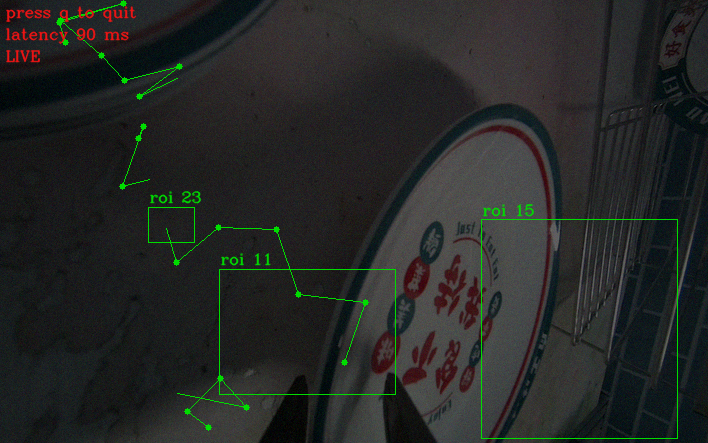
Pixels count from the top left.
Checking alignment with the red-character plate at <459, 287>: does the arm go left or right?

Right

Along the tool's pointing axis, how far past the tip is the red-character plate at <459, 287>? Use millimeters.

Approximately 57 millimeters

